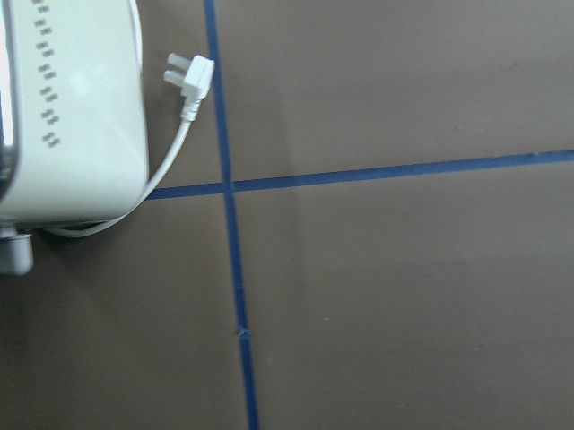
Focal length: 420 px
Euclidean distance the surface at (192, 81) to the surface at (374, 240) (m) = 0.21
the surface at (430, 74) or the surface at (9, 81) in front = surface at (9, 81)
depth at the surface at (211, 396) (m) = 0.38
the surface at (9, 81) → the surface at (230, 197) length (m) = 0.20
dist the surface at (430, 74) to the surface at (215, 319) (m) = 0.29
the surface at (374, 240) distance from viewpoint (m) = 0.37
